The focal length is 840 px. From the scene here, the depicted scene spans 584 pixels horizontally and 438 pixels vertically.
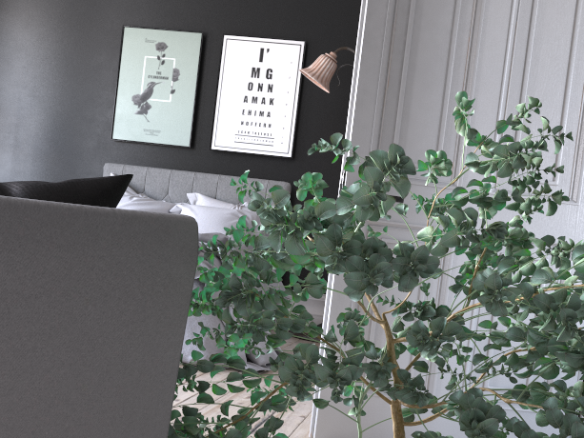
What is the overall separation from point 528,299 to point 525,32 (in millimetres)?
2381

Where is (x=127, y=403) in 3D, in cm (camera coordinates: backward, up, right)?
(-122, -27, -24)

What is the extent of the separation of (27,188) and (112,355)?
315 millimetres

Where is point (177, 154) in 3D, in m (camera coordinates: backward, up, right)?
(-8.02, 0.60, -1.07)

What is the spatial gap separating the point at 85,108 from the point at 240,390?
7.07m

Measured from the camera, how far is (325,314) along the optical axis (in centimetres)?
334

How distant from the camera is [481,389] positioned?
1378mm

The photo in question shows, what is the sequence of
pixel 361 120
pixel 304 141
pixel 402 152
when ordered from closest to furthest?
pixel 402 152 < pixel 361 120 < pixel 304 141

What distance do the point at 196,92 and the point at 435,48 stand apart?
4.81 metres

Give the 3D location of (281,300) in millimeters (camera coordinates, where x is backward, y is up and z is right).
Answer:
(-1241, -120, -15)

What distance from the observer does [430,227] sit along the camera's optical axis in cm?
126

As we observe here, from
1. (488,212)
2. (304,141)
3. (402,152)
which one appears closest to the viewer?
(402,152)

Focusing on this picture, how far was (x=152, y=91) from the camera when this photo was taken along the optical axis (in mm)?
8038

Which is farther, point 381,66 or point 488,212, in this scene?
point 381,66

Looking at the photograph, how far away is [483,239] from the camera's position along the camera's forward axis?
1.62 m

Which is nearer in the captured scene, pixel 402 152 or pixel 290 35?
pixel 402 152

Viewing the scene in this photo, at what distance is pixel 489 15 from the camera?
3380 mm

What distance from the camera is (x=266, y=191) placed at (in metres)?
7.67

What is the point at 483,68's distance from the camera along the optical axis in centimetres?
338

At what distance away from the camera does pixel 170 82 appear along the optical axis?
801cm

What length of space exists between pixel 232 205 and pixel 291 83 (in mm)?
1247

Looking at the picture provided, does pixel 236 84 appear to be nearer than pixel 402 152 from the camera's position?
No

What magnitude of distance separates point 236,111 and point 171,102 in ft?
2.07
